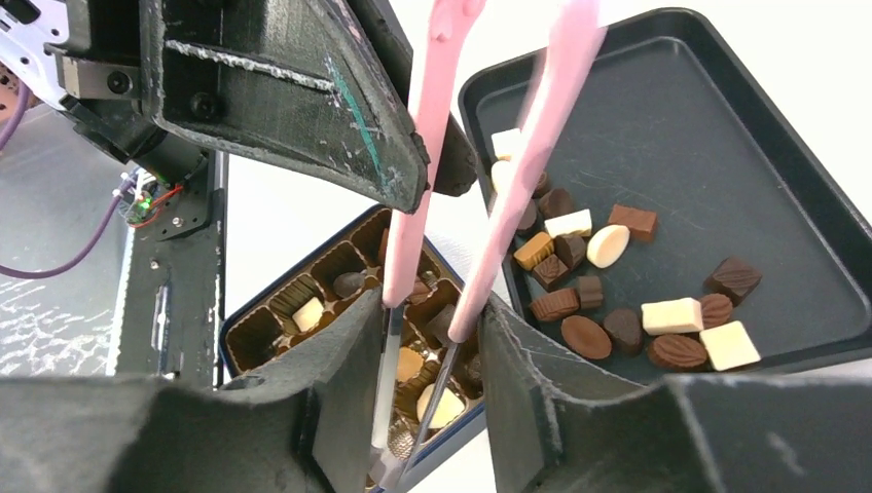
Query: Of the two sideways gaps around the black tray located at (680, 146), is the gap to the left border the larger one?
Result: Yes.
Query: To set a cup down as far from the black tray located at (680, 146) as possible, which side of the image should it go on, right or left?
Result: Left.
